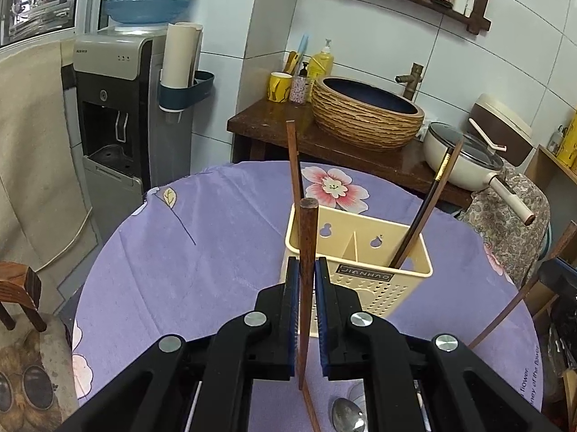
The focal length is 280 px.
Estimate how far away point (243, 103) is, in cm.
88.3
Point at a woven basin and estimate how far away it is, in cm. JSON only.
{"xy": [366, 115], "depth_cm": 73.4}
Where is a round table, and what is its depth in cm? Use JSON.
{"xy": [197, 263], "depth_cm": 36.3}
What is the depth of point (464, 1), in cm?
73.0
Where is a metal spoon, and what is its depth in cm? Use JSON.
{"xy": [348, 419], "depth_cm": 22.1}
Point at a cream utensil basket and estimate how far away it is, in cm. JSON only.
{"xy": [378, 277], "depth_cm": 23.9}
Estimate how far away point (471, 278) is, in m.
0.441
